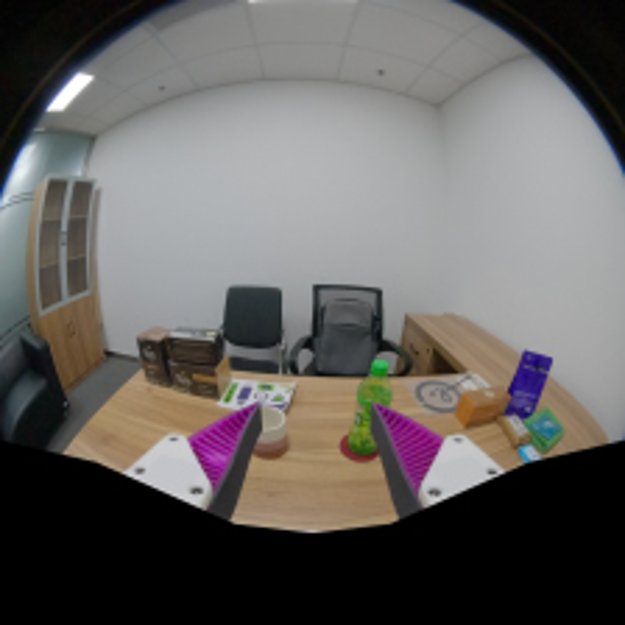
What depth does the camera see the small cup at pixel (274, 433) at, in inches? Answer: 15.5 in
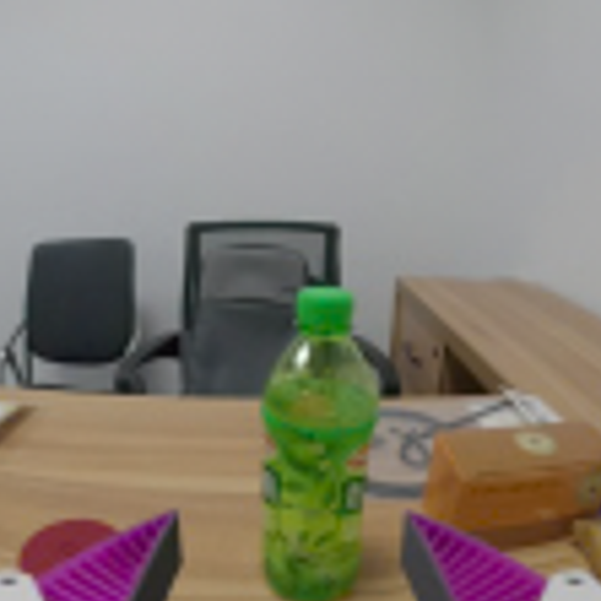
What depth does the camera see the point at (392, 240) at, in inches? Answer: 65.7 in
